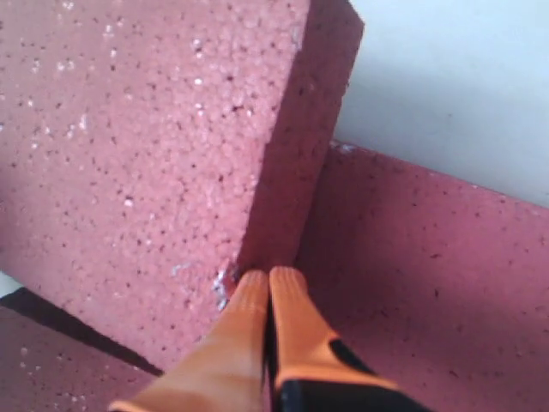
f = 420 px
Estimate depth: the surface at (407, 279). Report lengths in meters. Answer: 0.161 m.
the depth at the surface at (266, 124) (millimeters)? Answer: 115 mm.
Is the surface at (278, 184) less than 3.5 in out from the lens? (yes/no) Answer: No.
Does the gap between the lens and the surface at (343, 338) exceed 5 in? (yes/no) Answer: Yes.
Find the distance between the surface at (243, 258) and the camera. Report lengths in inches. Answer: 4.9 in.
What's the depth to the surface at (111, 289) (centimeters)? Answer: 14.5 cm.
